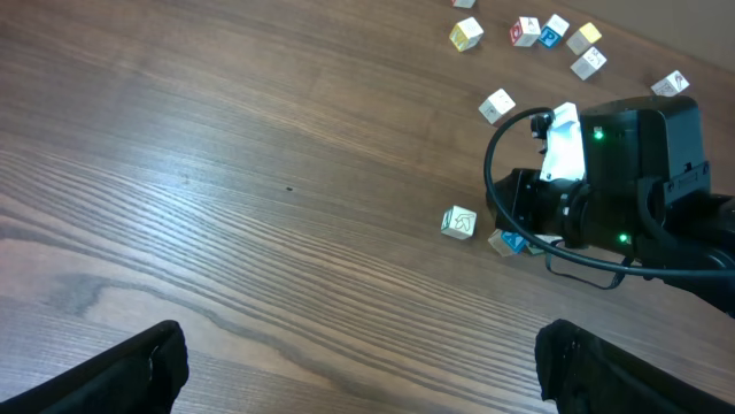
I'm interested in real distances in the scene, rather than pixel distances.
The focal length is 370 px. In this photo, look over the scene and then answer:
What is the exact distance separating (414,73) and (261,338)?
393 mm

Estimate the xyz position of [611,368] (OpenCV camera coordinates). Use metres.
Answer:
(0.047, 0.031, 0.071)

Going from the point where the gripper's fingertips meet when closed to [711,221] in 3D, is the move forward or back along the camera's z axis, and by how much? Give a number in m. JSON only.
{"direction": "forward", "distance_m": 0.143}

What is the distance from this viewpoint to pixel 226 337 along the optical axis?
1.275 feet

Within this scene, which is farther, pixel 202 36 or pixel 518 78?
pixel 518 78

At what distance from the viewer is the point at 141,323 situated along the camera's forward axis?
37.8cm

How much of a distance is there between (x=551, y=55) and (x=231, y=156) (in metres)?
0.50

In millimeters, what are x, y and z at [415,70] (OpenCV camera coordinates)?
(65, -192, 522)

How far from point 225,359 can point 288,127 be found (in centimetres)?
27.4

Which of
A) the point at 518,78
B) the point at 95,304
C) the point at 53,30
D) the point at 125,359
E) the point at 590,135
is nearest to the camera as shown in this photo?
the point at 125,359

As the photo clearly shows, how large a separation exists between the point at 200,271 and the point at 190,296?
2.7 cm

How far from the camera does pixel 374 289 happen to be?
43.0cm

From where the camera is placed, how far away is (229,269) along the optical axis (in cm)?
40.7

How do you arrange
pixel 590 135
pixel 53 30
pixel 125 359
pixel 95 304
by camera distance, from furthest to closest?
1. pixel 53 30
2. pixel 95 304
3. pixel 590 135
4. pixel 125 359

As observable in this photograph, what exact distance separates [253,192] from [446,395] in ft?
1.04

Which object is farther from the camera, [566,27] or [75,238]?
[566,27]

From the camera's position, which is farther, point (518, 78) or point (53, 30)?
point (518, 78)

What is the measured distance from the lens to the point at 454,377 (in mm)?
418

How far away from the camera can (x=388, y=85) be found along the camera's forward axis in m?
0.51

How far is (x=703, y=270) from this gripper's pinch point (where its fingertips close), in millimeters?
251

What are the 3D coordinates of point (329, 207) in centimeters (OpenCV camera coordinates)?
(-4.8, 0.0, 44.7)

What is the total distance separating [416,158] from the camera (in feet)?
1.59

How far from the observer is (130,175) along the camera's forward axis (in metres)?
0.41

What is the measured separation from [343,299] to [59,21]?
0.48 meters

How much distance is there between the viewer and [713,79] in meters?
0.63

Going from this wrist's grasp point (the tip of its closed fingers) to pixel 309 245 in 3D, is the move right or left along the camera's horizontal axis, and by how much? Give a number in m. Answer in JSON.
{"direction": "left", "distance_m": 0.067}

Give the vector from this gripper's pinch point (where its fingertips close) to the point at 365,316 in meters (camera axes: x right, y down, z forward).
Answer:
(-0.003, 0.089, 0.324)
